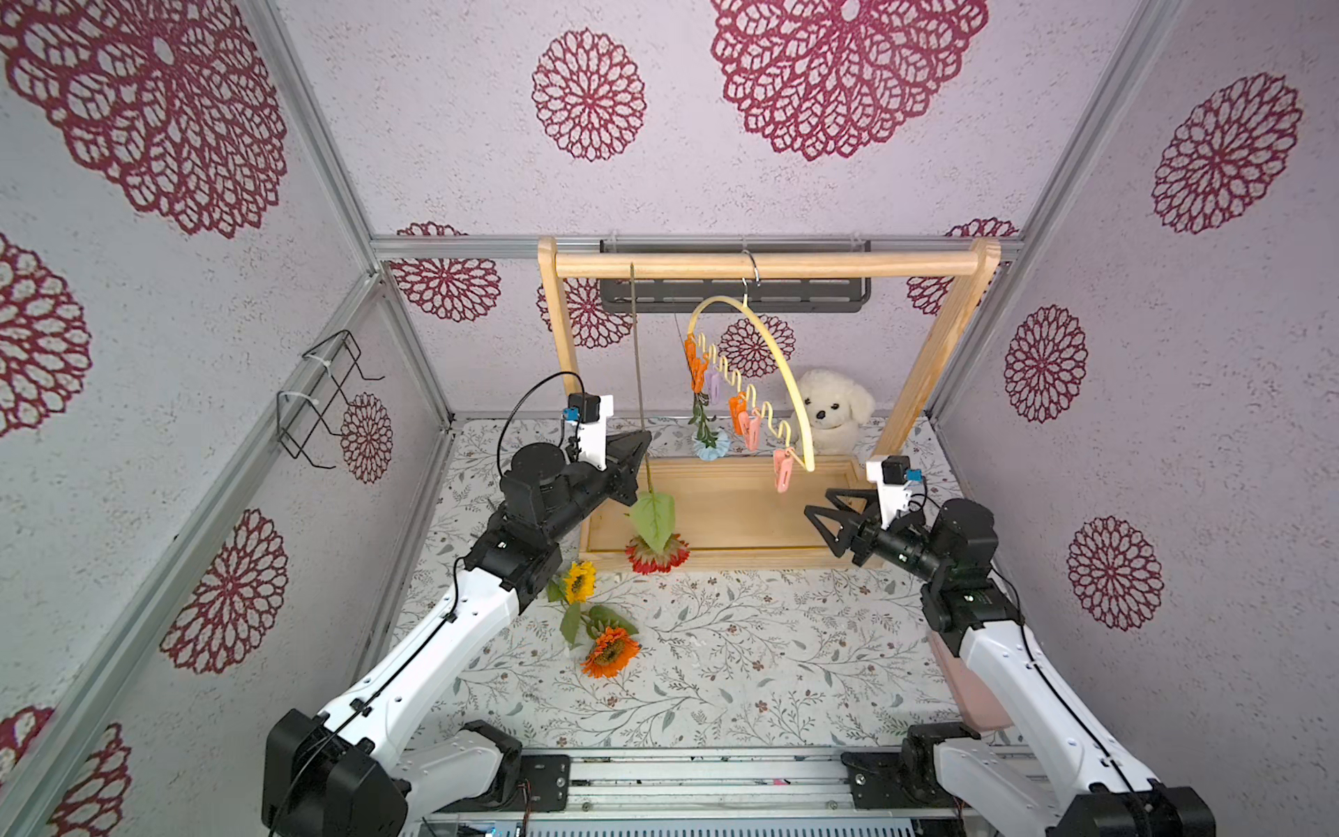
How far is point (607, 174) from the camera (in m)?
0.864
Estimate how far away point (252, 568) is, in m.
0.705
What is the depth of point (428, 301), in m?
1.050
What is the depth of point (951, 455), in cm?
123.0
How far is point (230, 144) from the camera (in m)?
0.663
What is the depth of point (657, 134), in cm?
82.1
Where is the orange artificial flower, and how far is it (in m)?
(614, 648), 0.842 m
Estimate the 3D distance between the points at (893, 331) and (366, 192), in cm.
104.0
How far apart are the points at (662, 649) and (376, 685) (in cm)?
52.9
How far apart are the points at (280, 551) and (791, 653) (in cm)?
81.1
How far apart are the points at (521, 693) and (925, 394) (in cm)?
78.1
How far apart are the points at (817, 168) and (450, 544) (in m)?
0.948
